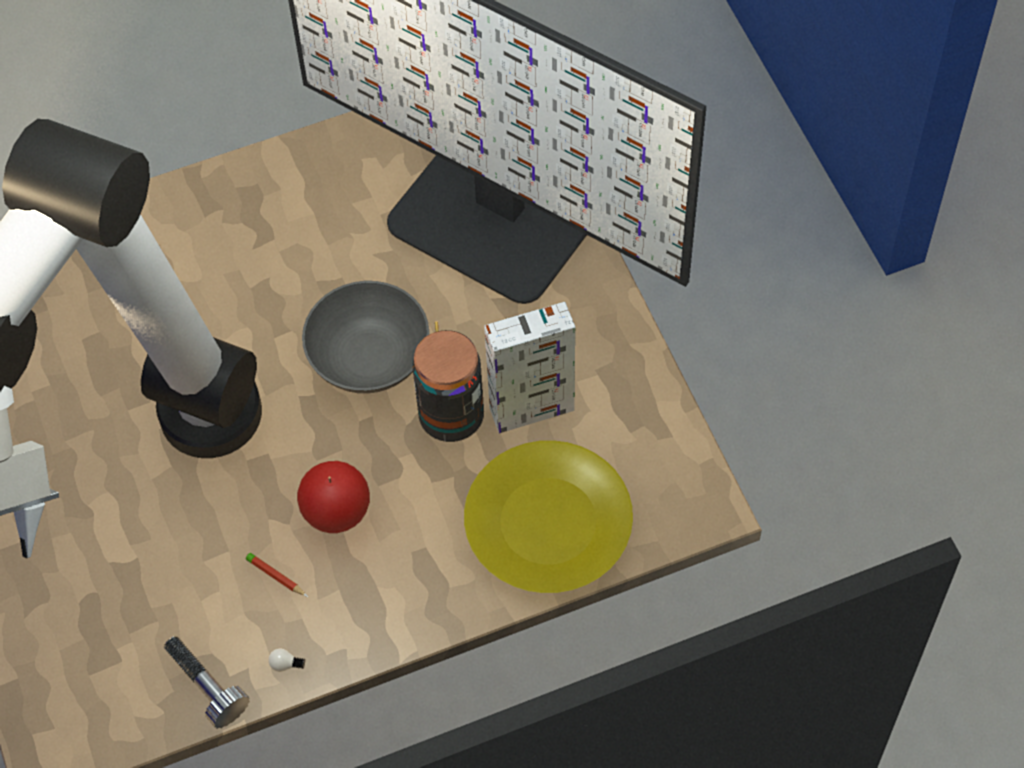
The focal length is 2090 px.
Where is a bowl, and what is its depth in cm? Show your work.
Pixel: (364, 336)
Endpoints: (341, 388), (385, 283)
Apparent span = √((385 - 341)² + (388 - 283)²) = 114 px
True span ≈ 13.6 cm
Depth = focal length · true span / apparent span = 2090 · 13.6 / 114 = 249.3 cm
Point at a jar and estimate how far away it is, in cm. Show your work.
Pixel: (448, 386)
Endpoints: (415, 389), (481, 383)
Apparent span = √((481 - 415)² + (389 - 383)²) = 66 px
True span ≈ 7.3 cm
Depth = focal length · true span / apparent span = 2090 · 7.3 / 66 = 231.2 cm
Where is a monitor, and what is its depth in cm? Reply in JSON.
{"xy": [512, 136], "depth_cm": 236.3}
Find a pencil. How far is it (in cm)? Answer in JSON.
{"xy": [274, 574], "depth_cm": 231.9}
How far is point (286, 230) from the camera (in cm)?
255.5
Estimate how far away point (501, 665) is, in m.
3.205
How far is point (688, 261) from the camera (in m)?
2.356
